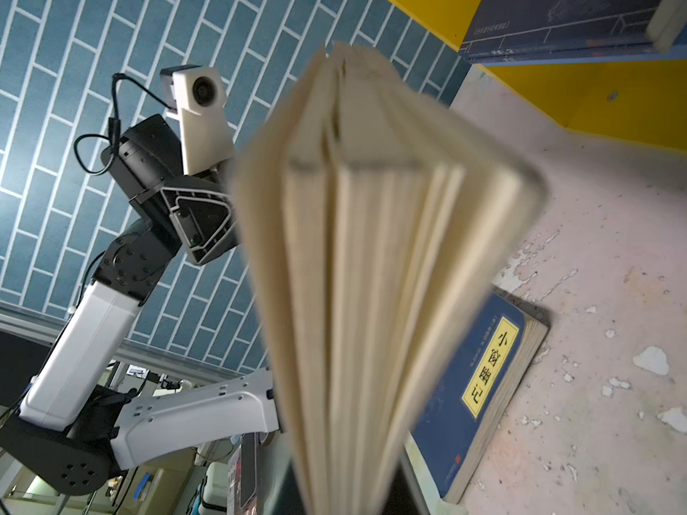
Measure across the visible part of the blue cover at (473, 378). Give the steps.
Actual size: about 18.2 cm
Opposite edges: (427, 465), (513, 305)
Size in the image = sqrt((513 - 427)^2 + (465 - 305)^2) = 182 px
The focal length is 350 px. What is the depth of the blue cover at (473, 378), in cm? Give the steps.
Distance from the camera = focal length * actual size / size in the image = 350 * 18.2 / 182 = 35.0 cm
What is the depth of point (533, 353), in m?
0.32
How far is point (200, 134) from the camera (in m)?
0.28
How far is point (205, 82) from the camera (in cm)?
27.5
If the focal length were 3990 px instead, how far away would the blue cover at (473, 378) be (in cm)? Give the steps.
Distance from the camera = focal length * actual size / size in the image = 3990 * 18.2 / 182 = 399.0 cm
